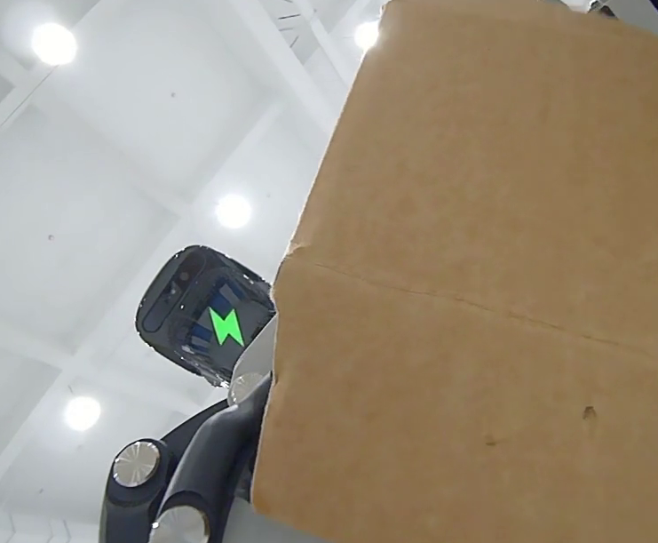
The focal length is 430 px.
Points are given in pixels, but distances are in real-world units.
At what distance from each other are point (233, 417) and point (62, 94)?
3.605m

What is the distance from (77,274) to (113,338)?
68.1 centimetres

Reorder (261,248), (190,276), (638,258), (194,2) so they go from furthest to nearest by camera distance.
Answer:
(261,248) > (194,2) > (190,276) > (638,258)

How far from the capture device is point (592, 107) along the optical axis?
2.87 inches

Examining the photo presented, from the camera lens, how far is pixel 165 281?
1.754 ft

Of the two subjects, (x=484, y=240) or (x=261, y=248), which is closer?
(x=484, y=240)

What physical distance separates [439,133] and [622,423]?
0.171ft

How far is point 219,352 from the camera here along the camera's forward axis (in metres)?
0.537

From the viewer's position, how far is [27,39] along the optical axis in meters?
2.759

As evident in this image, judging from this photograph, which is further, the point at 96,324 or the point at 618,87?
the point at 96,324

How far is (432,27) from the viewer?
0.086m

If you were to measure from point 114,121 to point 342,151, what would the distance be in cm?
363.5

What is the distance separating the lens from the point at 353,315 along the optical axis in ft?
0.202

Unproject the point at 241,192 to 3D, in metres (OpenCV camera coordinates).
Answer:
(-0.839, -0.704, 3.865)

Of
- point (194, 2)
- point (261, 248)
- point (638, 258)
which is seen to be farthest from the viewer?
point (261, 248)

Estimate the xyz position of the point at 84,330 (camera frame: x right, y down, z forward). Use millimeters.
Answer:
(-2082, 492, 3708)

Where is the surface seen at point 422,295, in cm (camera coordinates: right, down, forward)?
(1.2, 0.4, 6.1)

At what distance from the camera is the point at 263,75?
3.493m

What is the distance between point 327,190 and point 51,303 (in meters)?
4.076

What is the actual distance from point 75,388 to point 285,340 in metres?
4.534

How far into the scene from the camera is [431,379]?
58mm

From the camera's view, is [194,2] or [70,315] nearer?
[194,2]

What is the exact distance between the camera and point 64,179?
317.8 cm
